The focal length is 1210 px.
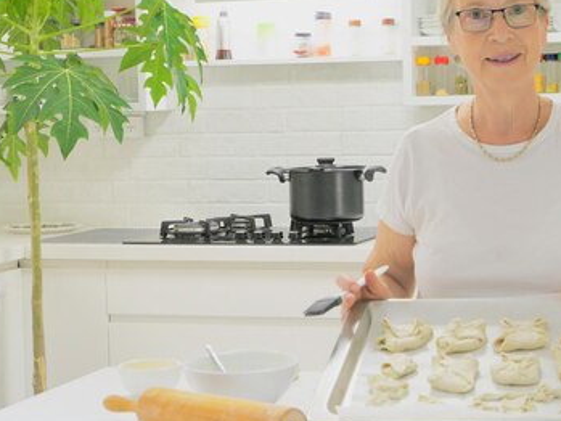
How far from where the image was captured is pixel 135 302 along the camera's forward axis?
4155mm

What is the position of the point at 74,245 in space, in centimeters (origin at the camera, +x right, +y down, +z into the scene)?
(-70, 12, 419)

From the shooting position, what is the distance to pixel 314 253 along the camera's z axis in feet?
12.8

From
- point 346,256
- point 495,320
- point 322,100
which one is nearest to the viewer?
point 495,320

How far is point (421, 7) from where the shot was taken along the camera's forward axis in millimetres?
4257

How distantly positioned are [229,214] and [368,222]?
0.57 m

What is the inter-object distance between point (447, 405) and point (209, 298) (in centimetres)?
242

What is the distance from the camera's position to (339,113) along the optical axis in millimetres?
4610

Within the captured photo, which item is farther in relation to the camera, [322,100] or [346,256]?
[322,100]

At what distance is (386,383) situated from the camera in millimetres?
1752

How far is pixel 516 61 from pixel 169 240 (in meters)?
2.18

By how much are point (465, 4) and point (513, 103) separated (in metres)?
0.21

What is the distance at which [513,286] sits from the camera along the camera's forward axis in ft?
7.21

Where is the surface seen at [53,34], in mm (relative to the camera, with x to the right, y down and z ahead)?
(-663, -517, 3591)

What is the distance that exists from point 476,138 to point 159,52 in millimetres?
1526

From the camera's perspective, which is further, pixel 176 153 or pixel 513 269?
pixel 176 153

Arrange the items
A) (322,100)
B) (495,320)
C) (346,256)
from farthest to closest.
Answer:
1. (322,100)
2. (346,256)
3. (495,320)

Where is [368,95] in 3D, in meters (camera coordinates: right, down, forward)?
(0.33, -0.44, 4.56)

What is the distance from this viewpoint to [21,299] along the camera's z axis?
428 centimetres

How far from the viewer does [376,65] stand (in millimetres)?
4526

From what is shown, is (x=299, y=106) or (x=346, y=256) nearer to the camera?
(x=346, y=256)

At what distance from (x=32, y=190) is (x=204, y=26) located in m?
1.19

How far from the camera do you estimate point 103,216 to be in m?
4.93
